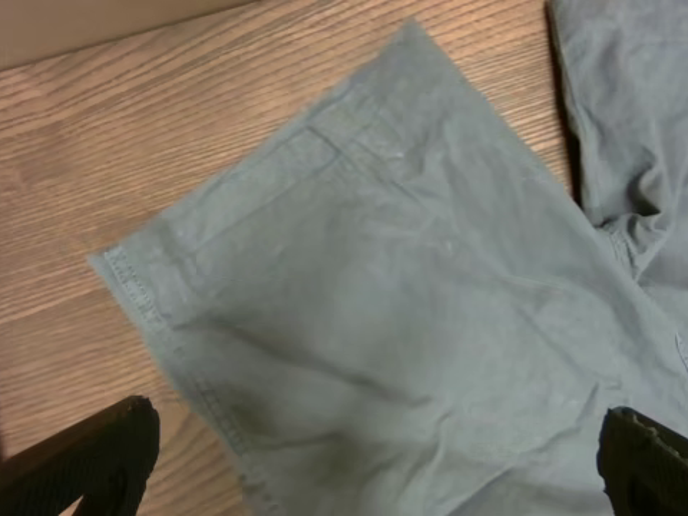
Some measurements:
[request] how far left or right do the fingers have to go to be in line with the cloth at pixel (397, 320)
I need it in cm. Don't use digits.
[reply] one centimetre to the right
[request] In the direction the gripper is pointing, how far off is the cloth at pixel (397, 320)? I need it in cm. Don't use digits.
[reply] twenty centimetres
